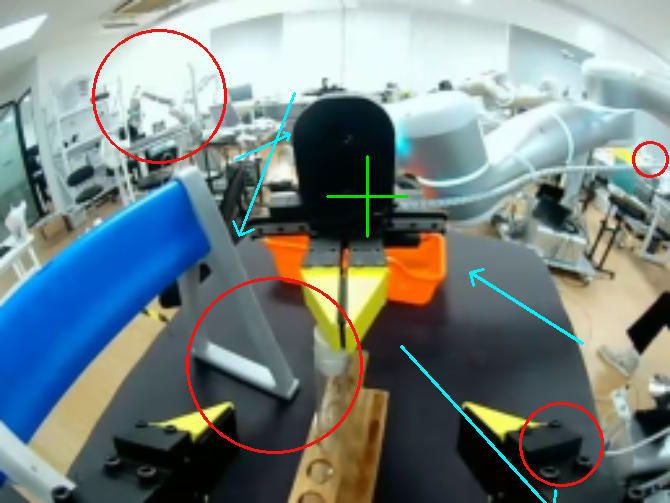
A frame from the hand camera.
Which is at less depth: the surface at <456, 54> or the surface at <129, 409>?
The surface at <129, 409>.
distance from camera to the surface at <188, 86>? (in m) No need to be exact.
4.8 meters.
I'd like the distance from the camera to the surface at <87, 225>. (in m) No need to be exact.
2.8 meters.
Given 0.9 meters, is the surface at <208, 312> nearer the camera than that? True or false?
True.
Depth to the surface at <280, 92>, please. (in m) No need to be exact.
5.0 meters.
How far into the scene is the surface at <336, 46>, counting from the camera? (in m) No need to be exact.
4.3 meters.
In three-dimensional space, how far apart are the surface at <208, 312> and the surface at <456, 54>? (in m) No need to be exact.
5.1 meters.
